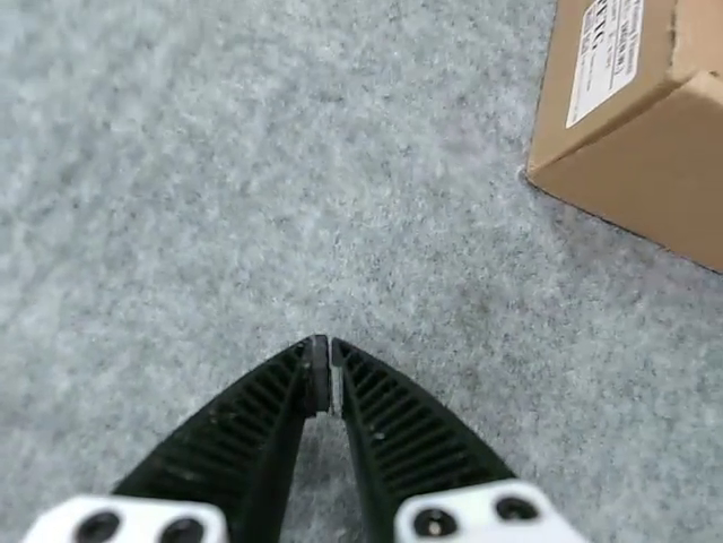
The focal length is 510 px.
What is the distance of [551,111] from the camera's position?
16.2 centimetres

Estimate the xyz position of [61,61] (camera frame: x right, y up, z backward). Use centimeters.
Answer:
(-8.3, 5.9, -14.9)

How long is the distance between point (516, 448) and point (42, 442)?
12.7 cm

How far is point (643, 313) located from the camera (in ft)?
0.56

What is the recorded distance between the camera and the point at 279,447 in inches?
3.84

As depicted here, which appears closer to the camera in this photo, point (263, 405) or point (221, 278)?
point (263, 405)

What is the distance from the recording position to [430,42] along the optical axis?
175 millimetres

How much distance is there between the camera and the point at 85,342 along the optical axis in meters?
0.13

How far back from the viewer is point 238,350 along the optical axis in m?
0.14

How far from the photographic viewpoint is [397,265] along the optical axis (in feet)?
0.52

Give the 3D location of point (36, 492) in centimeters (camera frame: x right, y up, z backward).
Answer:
(-7.3, -5.4, -12.1)

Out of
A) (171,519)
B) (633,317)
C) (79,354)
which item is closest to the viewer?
(171,519)

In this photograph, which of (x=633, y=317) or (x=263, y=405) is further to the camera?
(x=633, y=317)

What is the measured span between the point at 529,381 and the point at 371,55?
0.12 m

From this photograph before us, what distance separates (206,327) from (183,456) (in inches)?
2.15

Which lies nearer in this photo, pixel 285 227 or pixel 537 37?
pixel 285 227

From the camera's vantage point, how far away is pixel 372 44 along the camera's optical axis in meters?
0.17

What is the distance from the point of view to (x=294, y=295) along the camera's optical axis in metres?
0.15

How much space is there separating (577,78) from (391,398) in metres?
0.11

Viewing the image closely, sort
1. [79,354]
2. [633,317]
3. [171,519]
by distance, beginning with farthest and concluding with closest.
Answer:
[633,317], [79,354], [171,519]

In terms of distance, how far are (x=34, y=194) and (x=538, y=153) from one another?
0.483 feet

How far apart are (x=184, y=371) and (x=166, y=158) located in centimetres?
6.1

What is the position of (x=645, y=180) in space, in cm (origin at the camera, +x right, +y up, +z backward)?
(8.3, 2.3, -14.3)
